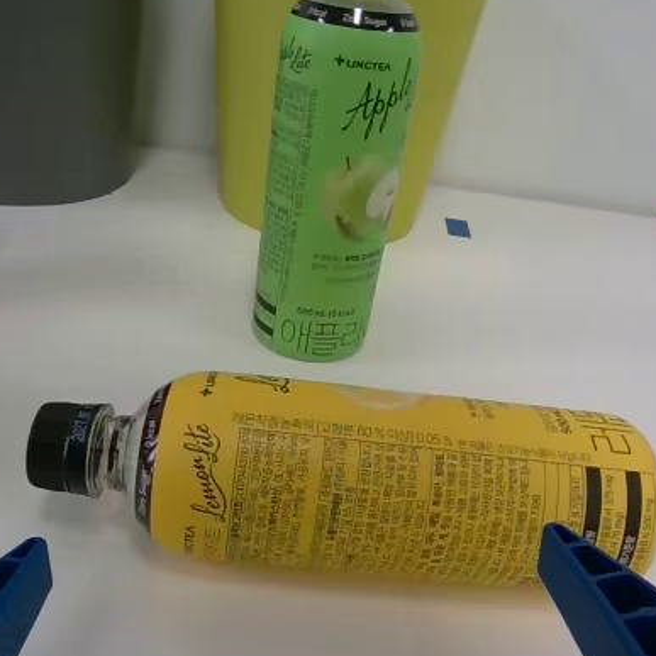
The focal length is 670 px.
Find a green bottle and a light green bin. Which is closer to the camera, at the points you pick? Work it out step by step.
Green bottle: at (334, 151), depth ≈ 28.8 cm
Light green bin: at (248, 36), depth ≈ 41.9 cm
Depths: 28.8 < 41.9
Closer: green bottle
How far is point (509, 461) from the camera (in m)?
0.21
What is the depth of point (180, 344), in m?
0.35
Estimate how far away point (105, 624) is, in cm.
21.2
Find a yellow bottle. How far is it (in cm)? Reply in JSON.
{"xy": [383, 478], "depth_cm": 20.4}
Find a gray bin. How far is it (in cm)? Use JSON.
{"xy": [19, 0], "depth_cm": 40.7}
